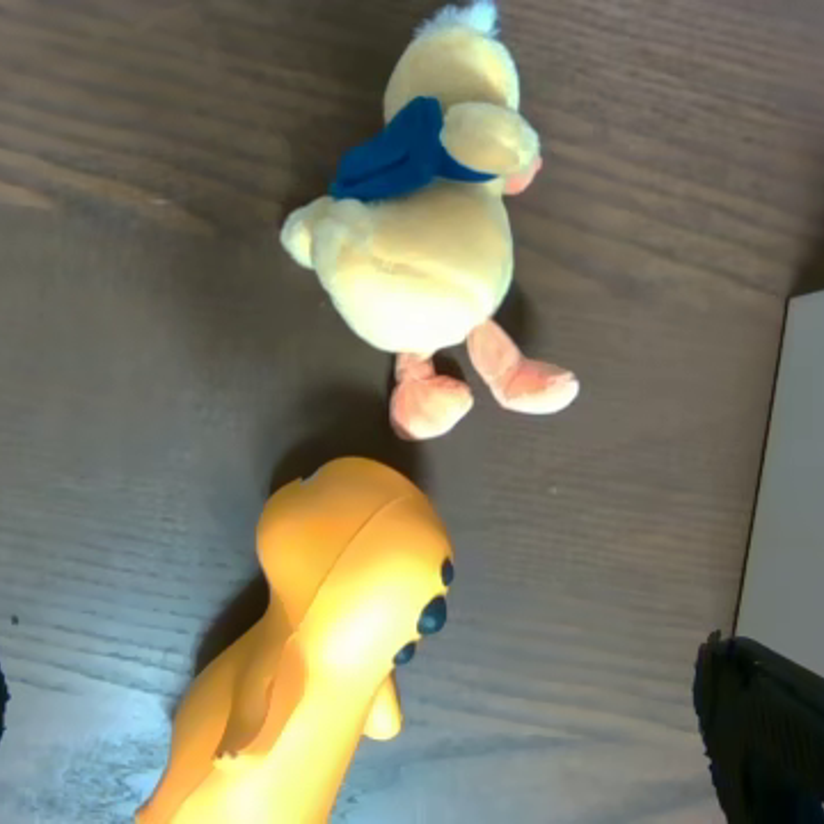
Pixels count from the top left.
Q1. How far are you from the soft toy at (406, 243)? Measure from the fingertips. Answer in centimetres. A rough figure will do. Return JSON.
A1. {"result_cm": 17}

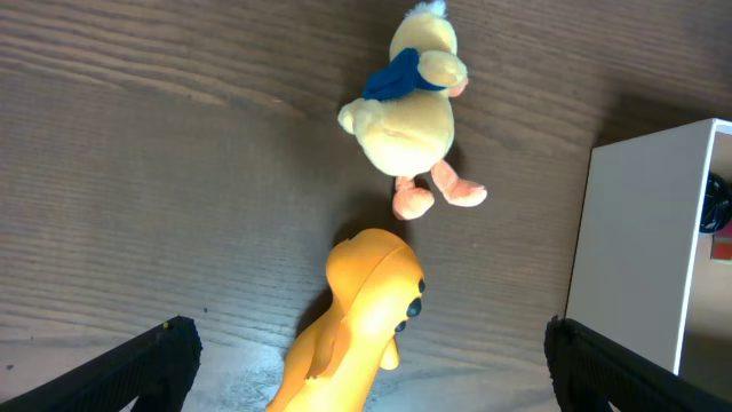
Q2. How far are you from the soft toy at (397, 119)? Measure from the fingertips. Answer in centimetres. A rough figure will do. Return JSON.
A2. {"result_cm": 17}

